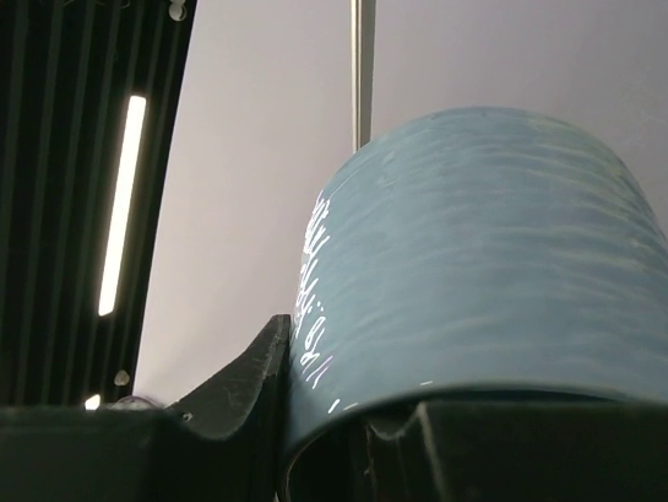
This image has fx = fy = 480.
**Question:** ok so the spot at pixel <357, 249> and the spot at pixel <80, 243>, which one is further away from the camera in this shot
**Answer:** The spot at pixel <80, 243>.

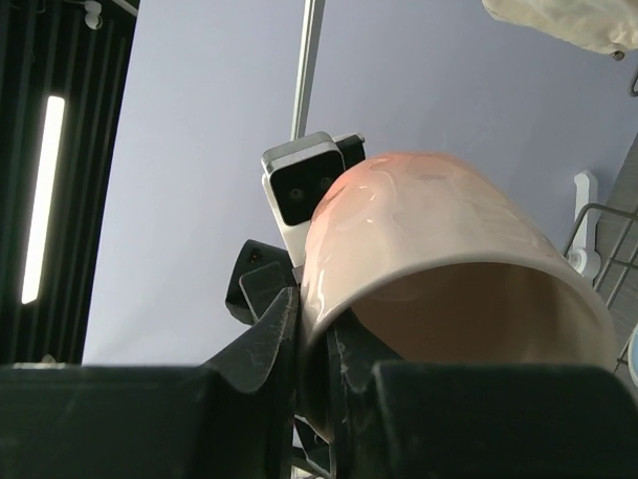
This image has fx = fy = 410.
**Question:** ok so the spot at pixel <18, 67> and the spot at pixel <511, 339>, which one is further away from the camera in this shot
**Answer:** The spot at pixel <18, 67>.

